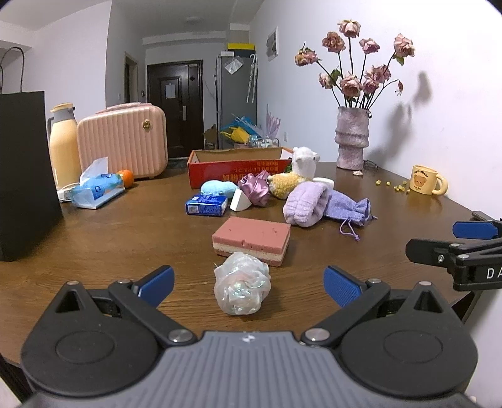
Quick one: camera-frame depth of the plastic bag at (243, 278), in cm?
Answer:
21.0 centimetres
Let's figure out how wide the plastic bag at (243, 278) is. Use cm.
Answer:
5.2 centimetres
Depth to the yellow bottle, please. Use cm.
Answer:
58.8 centimetres
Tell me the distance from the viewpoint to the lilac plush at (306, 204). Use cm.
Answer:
39.7 centimetres
